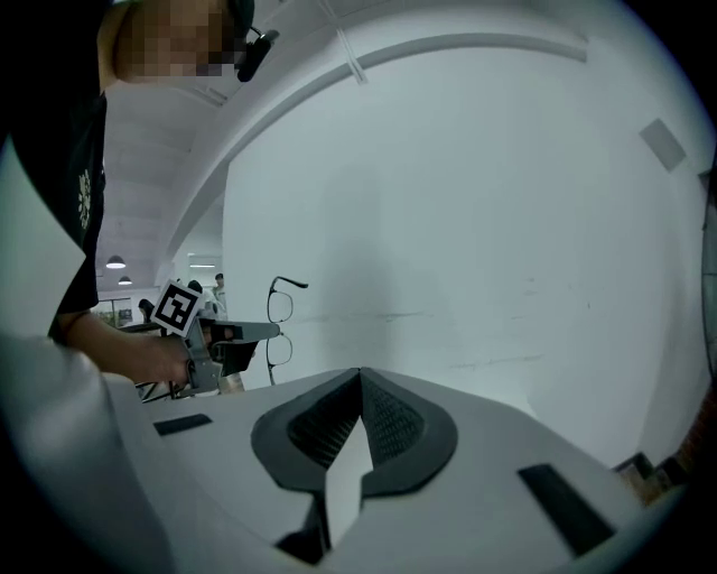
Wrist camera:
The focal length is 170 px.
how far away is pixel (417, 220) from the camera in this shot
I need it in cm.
about 44.2 cm
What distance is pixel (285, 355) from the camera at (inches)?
about 26.6 in
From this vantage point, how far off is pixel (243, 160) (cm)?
about 82.2 cm
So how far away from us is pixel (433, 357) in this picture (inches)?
about 17.1 in
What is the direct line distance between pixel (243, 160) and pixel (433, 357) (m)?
about 1.452 m
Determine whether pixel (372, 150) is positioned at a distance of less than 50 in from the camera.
yes
